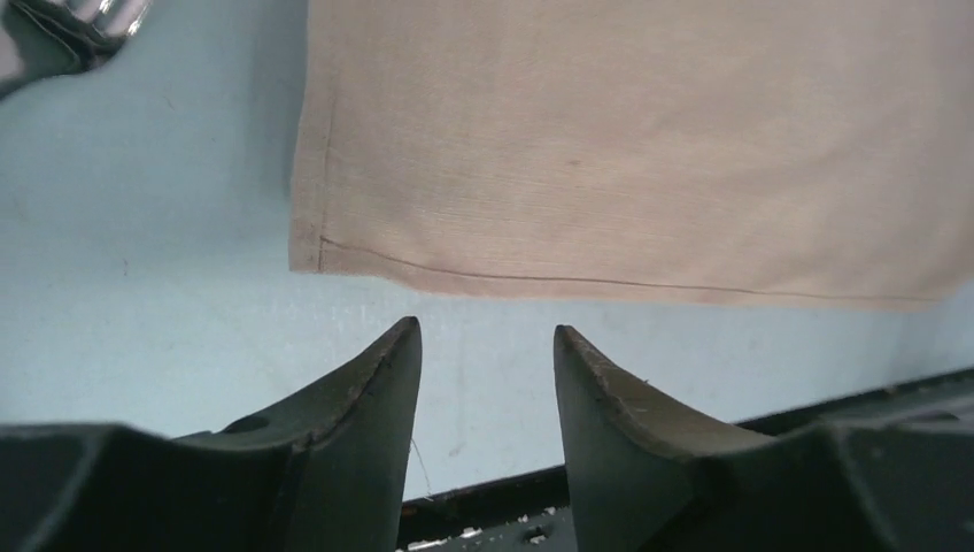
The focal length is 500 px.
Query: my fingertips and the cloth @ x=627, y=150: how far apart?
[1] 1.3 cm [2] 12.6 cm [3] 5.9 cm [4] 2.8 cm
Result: [2] 12.6 cm
